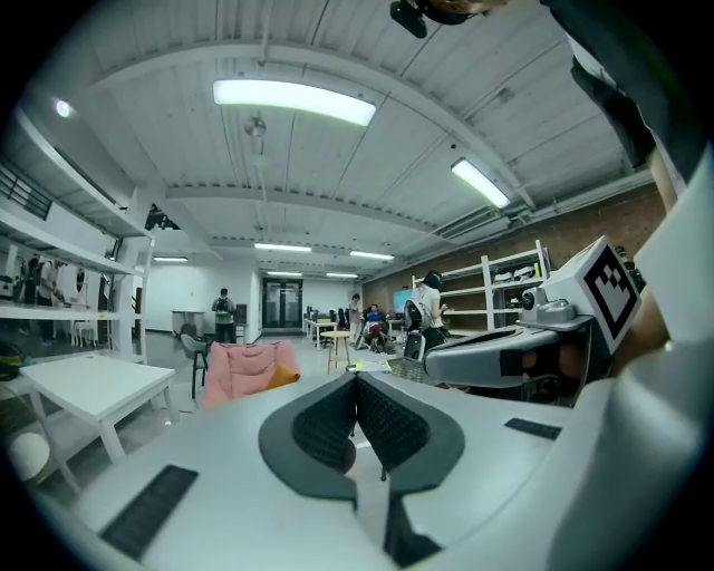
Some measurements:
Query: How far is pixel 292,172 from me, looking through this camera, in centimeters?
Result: It's about 197.1 cm away.
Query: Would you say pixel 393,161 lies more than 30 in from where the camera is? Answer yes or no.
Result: Yes
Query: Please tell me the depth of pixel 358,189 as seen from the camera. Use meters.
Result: About 2.407 m from the camera.
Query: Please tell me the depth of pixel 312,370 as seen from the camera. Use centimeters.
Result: 310.8 cm, roughly.
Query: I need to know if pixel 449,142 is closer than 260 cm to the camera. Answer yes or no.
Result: Yes
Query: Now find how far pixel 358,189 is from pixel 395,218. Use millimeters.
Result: 1022 mm or so.
